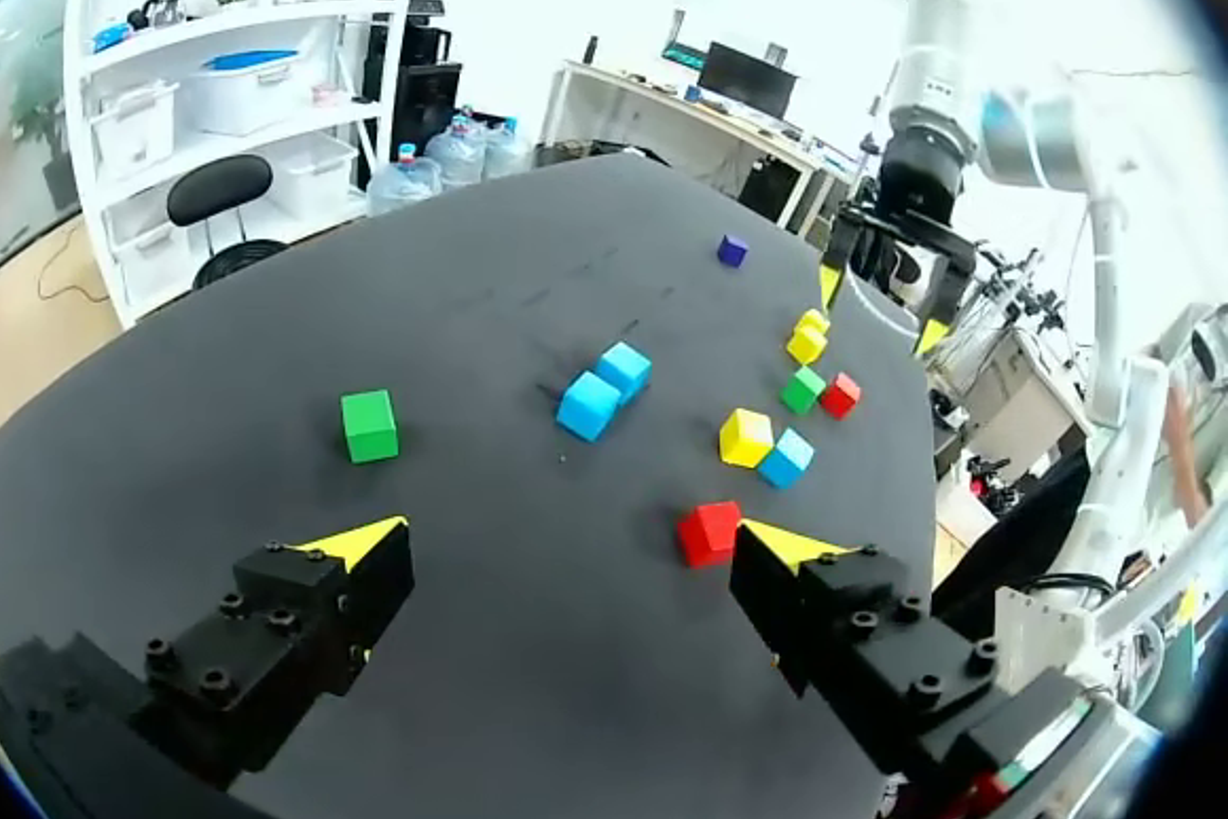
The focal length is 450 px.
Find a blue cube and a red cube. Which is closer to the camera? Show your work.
Blue cube: pixel (589, 401), depth ≈ 29.2 cm
Red cube: pixel (708, 532), depth ≈ 24.0 cm
Compare the depths: 24.0 < 29.2
Closer to the camera: red cube
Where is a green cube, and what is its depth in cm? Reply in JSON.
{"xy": [369, 417], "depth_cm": 24.0}
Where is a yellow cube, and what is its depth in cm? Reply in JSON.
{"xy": [746, 437], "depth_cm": 30.2}
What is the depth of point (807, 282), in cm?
61.2
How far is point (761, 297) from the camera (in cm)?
53.0
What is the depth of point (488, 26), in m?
1.90
